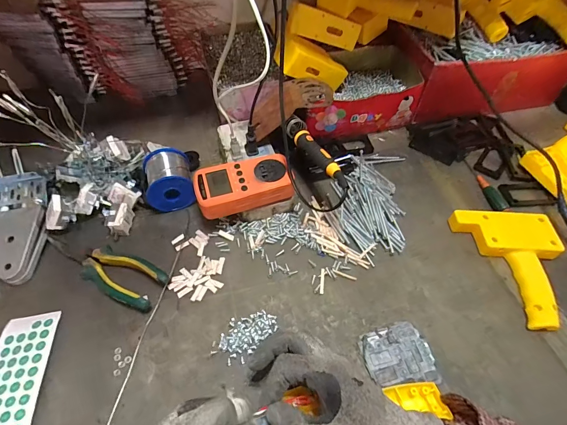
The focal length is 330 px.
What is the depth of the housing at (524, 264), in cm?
42.4
